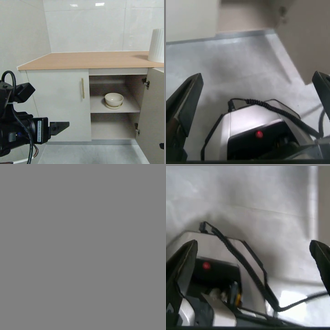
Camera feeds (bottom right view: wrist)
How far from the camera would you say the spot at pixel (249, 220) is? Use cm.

79.3 cm.

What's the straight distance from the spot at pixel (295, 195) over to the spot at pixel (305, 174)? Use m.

0.117 m.

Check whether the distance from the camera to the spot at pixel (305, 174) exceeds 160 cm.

No.

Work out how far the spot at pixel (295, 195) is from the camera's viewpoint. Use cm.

77.0 cm.

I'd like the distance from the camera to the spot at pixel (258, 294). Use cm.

54.6 cm.

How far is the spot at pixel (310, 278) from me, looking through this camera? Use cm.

73.8 cm.

